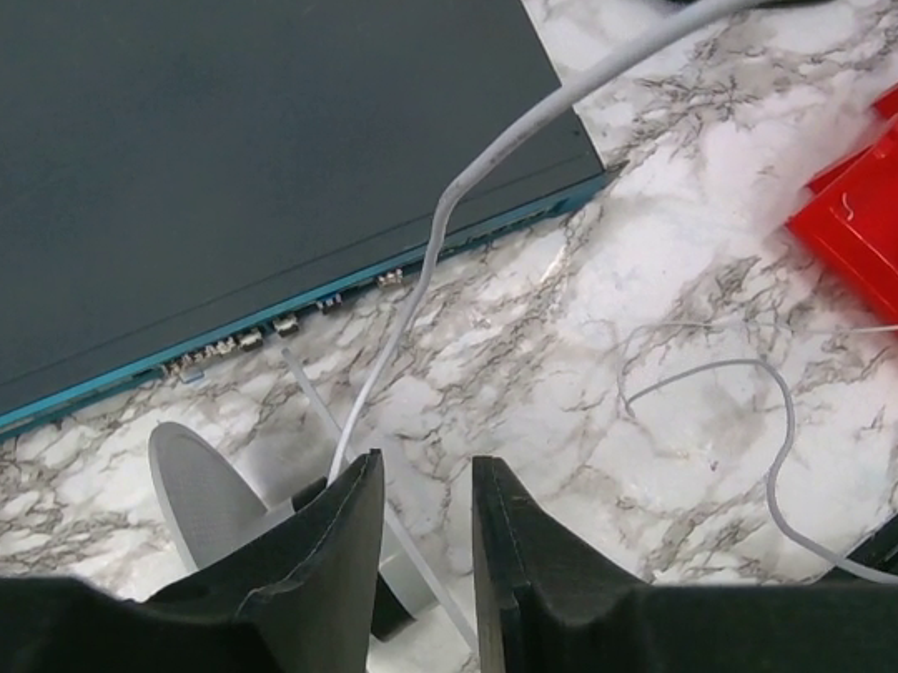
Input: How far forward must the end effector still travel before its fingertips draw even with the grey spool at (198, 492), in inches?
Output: 2.2
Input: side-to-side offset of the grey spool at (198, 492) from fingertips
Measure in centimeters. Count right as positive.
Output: -10.0
